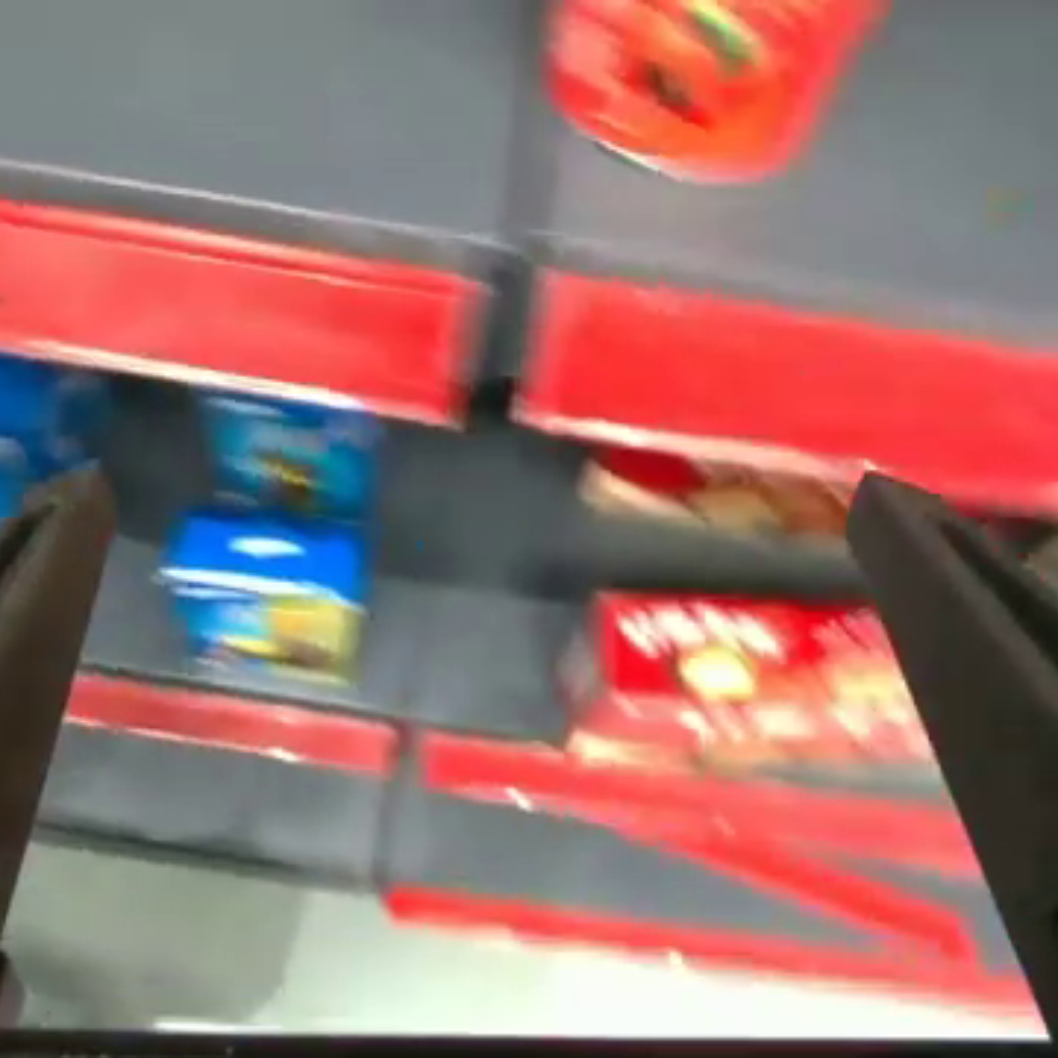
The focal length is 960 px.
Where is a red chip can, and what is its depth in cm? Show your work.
Location: (703, 69)
Edge pixels: (553, 91), (830, 91)
Size in pixels = 830 - 553 = 277 px
Real size ~ 7.4 cm
Distance = focal length * real size / size in pixels = 960 * 7.4 / 277 = 25.6 cm
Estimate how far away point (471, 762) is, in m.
0.64
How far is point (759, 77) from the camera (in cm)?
24.0
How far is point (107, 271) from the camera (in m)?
0.25
